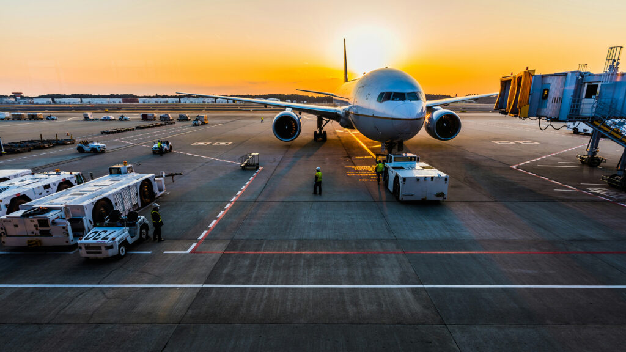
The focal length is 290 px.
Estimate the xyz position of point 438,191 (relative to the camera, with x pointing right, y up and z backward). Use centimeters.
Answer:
(678, -84, -1545)

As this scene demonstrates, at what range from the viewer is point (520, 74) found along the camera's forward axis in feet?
74.7

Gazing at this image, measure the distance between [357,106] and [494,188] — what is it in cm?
1210

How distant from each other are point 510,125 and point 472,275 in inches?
2582

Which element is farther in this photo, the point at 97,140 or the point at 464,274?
the point at 97,140

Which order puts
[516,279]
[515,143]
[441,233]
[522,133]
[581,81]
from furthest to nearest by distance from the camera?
1. [522,133]
2. [515,143]
3. [581,81]
4. [441,233]
5. [516,279]

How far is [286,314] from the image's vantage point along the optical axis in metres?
7.48

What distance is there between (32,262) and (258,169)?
1467cm

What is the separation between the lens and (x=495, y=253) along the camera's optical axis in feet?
34.5

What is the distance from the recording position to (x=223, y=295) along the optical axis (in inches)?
324

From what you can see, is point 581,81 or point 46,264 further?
point 581,81

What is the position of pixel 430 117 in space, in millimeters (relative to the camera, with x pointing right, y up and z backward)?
(10962, 5524, -26797)

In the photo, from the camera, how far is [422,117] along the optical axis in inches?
778

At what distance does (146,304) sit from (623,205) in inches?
908

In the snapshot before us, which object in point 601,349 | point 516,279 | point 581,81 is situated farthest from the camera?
point 581,81

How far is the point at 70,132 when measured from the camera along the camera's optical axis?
49.6 m

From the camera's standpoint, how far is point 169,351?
6344 millimetres

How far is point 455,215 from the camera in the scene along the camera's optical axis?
1409 centimetres

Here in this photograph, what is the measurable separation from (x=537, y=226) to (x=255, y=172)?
17.6 meters

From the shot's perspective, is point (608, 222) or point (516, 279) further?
point (608, 222)

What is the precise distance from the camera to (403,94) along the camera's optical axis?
20.1 m

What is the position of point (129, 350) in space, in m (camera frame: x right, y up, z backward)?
(-4.10, -3.90, -6.39)

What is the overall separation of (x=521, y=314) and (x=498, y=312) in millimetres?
563
